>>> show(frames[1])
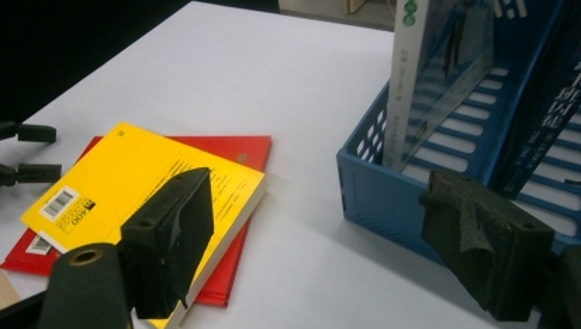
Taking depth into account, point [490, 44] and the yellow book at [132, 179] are 394mm apart.
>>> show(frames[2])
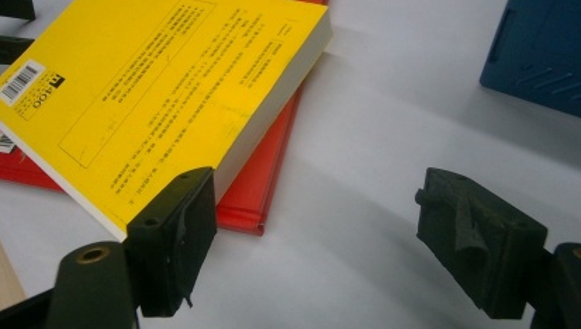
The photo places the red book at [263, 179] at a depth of 143mm.
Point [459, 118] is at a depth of 137mm.
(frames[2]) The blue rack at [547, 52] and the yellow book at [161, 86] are 171mm apart.
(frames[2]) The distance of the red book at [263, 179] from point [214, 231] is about 48mm.
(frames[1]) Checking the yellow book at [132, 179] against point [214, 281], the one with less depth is point [214, 281].
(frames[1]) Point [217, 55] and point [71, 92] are 256mm apart.
